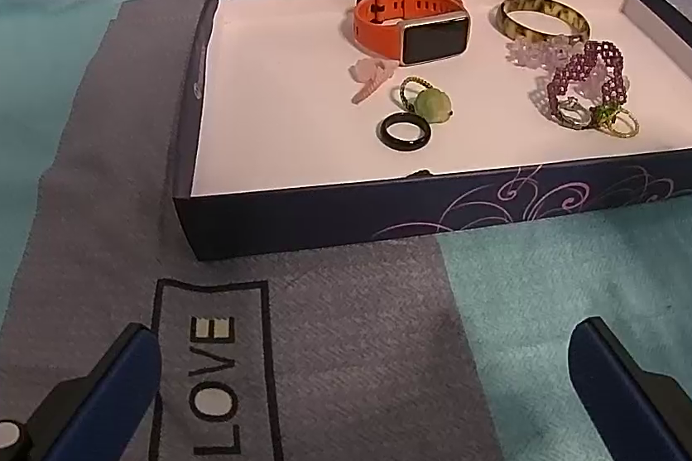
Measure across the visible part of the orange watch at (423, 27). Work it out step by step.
True size: about 6.2 cm
Opposite edges: (353, 27), (469, 27)
Apparent size = 469 - 353 = 116 px
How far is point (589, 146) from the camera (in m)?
0.224
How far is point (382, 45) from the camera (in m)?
0.259
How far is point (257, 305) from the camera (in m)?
0.165
